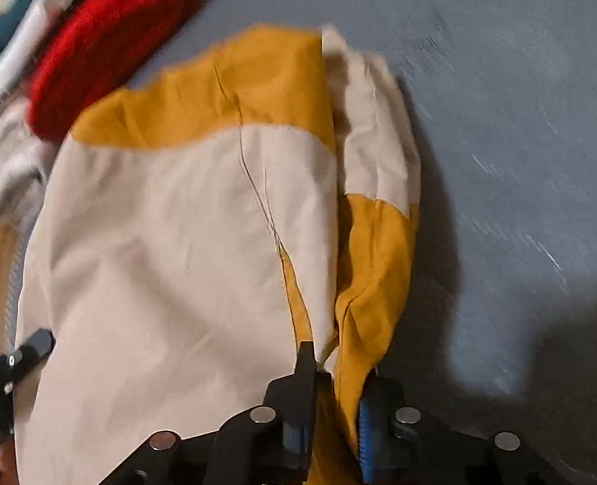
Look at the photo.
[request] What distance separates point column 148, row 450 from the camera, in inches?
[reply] roughly 2.6 in
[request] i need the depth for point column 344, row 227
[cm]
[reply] roughly 13.8 cm
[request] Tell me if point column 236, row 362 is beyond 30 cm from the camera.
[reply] no
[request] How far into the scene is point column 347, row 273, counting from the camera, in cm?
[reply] roughly 12.9 cm
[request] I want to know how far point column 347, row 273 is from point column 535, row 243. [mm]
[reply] roughly 80 mm
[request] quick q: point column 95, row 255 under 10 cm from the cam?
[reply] no
